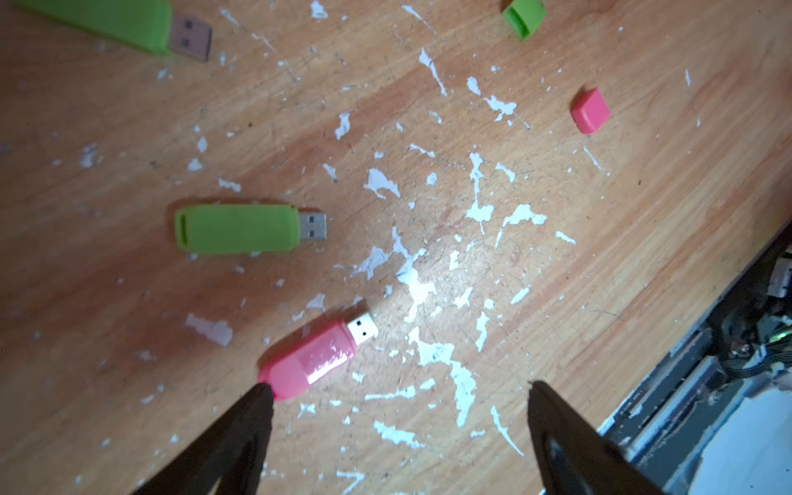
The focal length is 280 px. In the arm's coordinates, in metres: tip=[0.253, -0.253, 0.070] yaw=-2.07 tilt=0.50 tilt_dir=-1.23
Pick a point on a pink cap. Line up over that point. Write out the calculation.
Pink cap: at (590, 112)
Spot straight below the gripper: (369, 337)
Error right in the picture ~ 0.132 m
Error up in the picture ~ 0.112 m
Picture right, in the arm's axes = (cos(yaw), sin(yaw)) = (cos(-2.07), sin(-2.07)) = (-0.479, -0.878)
Picture up, in the arm's axes = (-sin(yaw), cos(yaw)) = (0.878, -0.479)
Move = error right * picture right + error up * picture up = 0.132 * (-0.479, -0.878) + 0.112 * (0.878, -0.479) = (0.035, -0.170) m
Target = tip + move = (0.253, -0.253) + (0.035, -0.170) = (0.288, -0.423) m
Distance to move = sqrt(0.035**2 + (-0.170)**2) = 0.174 m
Lined up before the move (within 0.02 m)? 0.174 >= 0.02, so no
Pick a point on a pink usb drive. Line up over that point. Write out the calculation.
Pink usb drive: at (320, 353)
Spot straight below the gripper: (369, 337)
Error right in the picture ~ -0.025 m
Error up in the picture ~ -0.001 m
Picture right, in the arm's axes = (cos(yaw), sin(yaw)) = (cos(-2.07), sin(-2.07)) = (-0.479, -0.878)
Picture up, in the arm's axes = (-sin(yaw), cos(yaw)) = (0.878, -0.479)
Move = error right * picture right + error up * picture up = -0.025 * (-0.479, -0.878) + (-0.001) * (0.878, -0.479) = (0.011, 0.022) m
Target = tip + move = (0.253, -0.253) + (0.011, 0.022) = (0.264, -0.231) m
Distance to move = sqrt(0.011**2 + 0.022**2) = 0.025 m
Lined up before the move (within 0.02 m)? 0.025 >= 0.02, so no
